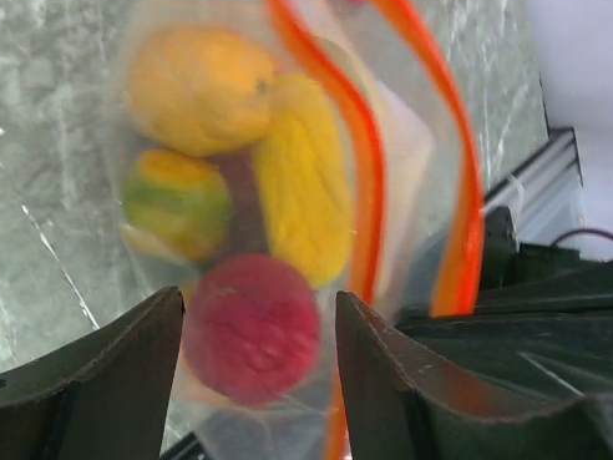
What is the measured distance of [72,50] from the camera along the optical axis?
0.297m

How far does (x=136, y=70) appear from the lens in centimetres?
31.5

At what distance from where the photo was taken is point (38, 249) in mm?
295

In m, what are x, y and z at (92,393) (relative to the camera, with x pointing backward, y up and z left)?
(-0.077, -0.027, 0.035)

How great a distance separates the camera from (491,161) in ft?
1.937

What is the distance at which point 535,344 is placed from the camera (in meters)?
0.138

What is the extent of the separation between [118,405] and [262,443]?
353mm

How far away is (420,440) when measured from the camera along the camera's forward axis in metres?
0.064

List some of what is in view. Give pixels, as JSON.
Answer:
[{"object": "red fruit", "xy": [252, 329]}]

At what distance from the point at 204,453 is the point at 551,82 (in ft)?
2.098

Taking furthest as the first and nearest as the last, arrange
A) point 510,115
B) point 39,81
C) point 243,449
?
point 510,115 → point 243,449 → point 39,81

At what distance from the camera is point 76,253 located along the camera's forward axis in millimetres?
309

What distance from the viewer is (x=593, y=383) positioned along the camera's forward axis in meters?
0.142

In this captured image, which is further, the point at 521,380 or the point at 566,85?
the point at 566,85

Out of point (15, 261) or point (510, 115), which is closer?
point (15, 261)

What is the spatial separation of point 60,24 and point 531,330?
0.304m

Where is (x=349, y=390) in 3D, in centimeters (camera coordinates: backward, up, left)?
(-12.6, -4.2, -1.1)
